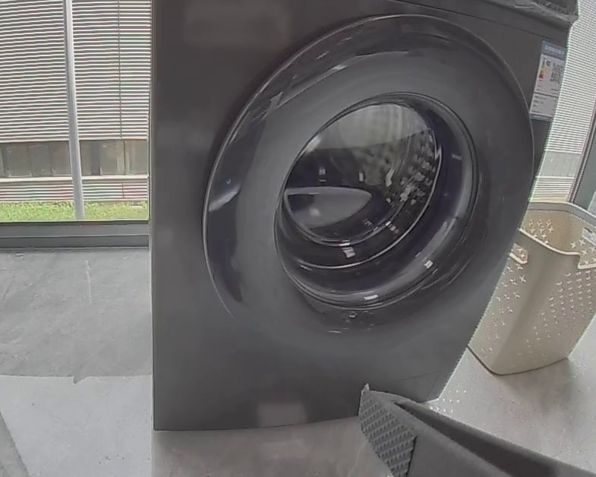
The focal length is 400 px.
In camera coordinates, the machine at column 347, row 151 has a depth of 53.7 centimeters.
In camera coordinates, point column 111, row 150 has a depth of 111.1 centimeters.
In camera coordinates, point column 499, row 175 has a depth of 58.9 centimeters.
In camera coordinates, point column 100, row 258 has a depth of 111.0 centimeters.
In camera coordinates, point column 279, row 133 has a depth of 44.1 centimeters.
In camera coordinates, point column 388, row 17 has a depth of 41.4 centimeters.
